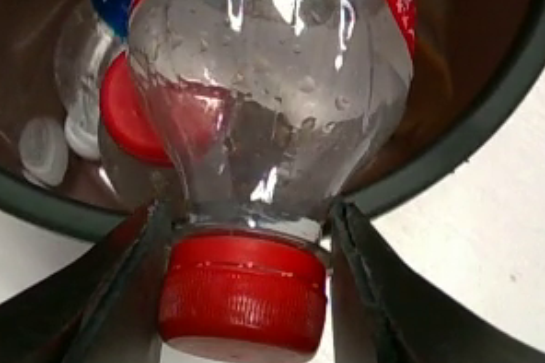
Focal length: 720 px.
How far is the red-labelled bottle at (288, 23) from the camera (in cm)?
14.2
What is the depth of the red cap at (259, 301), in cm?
12.4
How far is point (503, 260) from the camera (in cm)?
41.1
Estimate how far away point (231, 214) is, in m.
0.128
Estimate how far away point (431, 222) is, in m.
0.411
